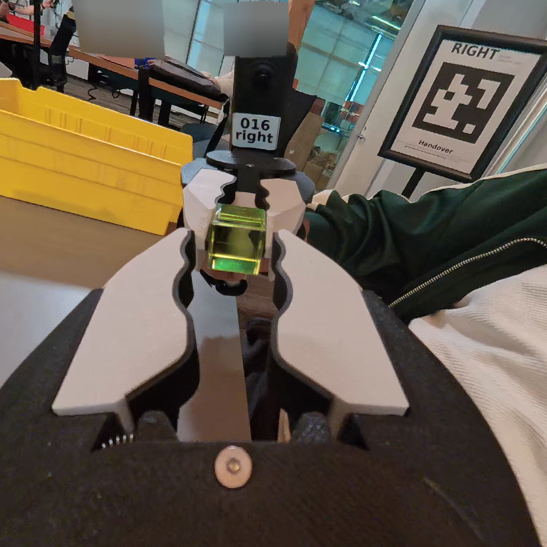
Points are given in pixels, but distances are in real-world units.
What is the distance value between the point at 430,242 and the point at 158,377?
408mm

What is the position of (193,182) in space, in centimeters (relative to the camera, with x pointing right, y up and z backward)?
(-5.2, 5.9, -18.9)

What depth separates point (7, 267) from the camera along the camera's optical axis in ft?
0.819

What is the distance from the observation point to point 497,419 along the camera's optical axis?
0.717 ft

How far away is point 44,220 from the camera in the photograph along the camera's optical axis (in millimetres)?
325

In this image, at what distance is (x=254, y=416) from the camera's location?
0.286 metres

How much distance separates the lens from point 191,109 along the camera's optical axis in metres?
2.299

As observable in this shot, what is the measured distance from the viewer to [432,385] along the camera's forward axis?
7.3 cm

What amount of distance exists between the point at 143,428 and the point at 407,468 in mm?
47

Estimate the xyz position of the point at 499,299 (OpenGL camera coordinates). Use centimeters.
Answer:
(18.6, -2.0, -28.8)

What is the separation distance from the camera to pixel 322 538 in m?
0.046

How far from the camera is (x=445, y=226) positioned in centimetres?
39.9

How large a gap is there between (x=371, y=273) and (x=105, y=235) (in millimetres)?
349

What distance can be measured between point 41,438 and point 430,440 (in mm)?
72

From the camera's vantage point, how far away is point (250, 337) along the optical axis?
1.270ft

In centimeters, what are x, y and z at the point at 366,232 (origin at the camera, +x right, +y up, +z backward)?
(12.2, 5.9, -43.6)

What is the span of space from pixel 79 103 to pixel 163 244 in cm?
50.6
